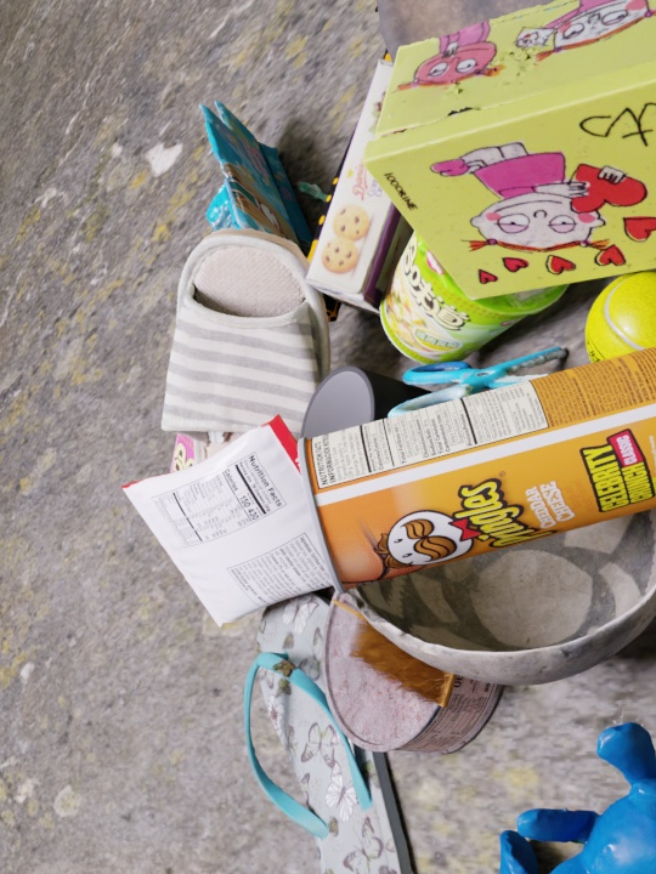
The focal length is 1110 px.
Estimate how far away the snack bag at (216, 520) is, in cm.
77.2
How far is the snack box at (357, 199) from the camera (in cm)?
74.3
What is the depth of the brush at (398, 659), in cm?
65.6
